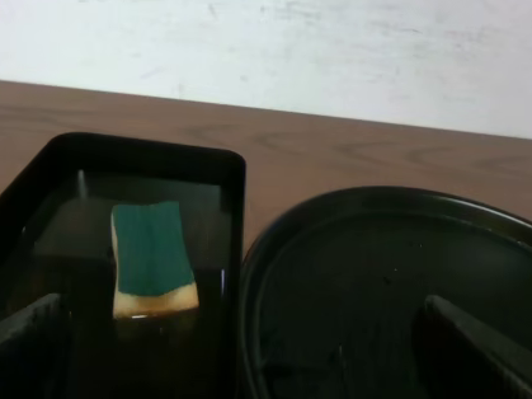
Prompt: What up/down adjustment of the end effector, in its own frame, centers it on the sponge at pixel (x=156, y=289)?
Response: down: 116 millimetres

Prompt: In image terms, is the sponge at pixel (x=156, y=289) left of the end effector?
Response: yes

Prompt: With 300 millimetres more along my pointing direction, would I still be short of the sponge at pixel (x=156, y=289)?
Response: no

